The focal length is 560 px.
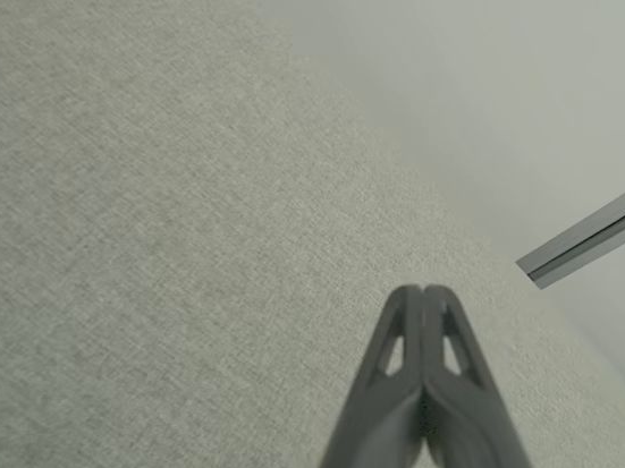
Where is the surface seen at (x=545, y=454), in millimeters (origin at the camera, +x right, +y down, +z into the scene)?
(131, 127, 293)

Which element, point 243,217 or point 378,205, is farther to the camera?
point 378,205

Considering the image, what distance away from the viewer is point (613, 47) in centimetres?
59.1

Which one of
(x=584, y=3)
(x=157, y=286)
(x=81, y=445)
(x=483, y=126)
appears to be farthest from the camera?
(x=483, y=126)

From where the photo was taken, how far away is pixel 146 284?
0.210 m

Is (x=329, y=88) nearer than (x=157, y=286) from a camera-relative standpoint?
No

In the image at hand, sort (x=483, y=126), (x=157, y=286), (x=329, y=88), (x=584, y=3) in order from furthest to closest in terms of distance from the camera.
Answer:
(x=483, y=126)
(x=584, y=3)
(x=329, y=88)
(x=157, y=286)

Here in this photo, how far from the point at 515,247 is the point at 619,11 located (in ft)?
1.077

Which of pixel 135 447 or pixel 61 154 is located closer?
pixel 135 447

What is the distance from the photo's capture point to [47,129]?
0.225m

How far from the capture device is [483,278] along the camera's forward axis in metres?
0.381

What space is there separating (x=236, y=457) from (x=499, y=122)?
596 millimetres

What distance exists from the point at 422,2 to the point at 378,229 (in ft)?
1.429

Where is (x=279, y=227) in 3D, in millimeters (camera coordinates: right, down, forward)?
(-15, -3, 270)

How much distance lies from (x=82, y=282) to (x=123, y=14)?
15.7 centimetres

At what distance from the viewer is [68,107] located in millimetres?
237

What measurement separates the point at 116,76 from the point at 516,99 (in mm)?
527

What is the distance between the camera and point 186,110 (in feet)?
0.913

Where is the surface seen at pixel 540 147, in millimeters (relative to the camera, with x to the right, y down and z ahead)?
(288, -112, 677)

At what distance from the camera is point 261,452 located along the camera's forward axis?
0.646 ft

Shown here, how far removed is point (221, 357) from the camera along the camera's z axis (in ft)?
0.686

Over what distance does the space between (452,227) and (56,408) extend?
288mm

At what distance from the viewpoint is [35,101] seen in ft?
0.753
